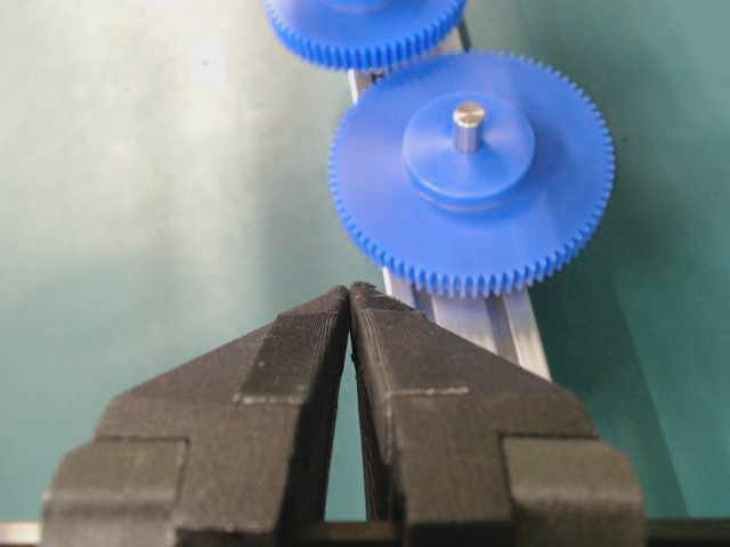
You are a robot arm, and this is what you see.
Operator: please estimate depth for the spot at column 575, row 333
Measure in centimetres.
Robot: 32.7
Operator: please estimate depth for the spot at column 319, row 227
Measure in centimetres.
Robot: 36.6
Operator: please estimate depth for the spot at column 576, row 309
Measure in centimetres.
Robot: 33.2
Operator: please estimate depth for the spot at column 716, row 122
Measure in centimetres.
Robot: 37.0
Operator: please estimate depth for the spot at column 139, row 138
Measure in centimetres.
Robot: 40.4
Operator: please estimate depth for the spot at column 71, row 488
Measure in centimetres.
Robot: 6.9
